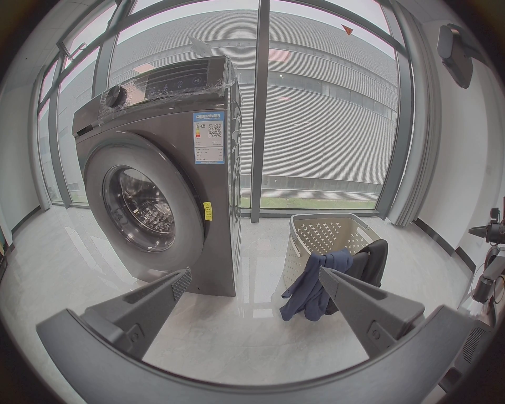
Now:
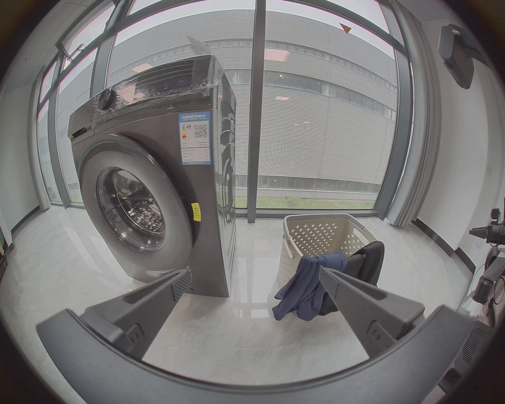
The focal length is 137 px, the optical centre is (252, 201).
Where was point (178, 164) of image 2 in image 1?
[190, 163]
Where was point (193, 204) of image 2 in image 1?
[205, 203]
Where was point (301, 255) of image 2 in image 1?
[310, 253]
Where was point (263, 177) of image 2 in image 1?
[263, 178]
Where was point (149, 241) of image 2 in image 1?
[157, 241]
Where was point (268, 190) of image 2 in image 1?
[268, 190]
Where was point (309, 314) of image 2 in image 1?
[316, 313]
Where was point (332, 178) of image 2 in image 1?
[334, 178]
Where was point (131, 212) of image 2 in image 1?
[137, 211]
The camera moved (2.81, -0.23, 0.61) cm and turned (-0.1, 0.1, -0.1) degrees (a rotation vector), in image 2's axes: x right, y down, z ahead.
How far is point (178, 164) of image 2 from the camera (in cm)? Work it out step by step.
In image 1: (190, 163)
Lens distortion: too large to triangulate
Depth by eye ≈ 27.6 cm
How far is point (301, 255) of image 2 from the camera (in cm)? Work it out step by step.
In image 1: (310, 253)
Lens distortion: small
With the camera's turn undone = (310, 253) rotated by (0.1, -0.1, 0.1) degrees = (310, 253)
Parallax in x = 310 - 301 = 9 px, too small to triangulate
Depth by eye ≈ 37.9 cm
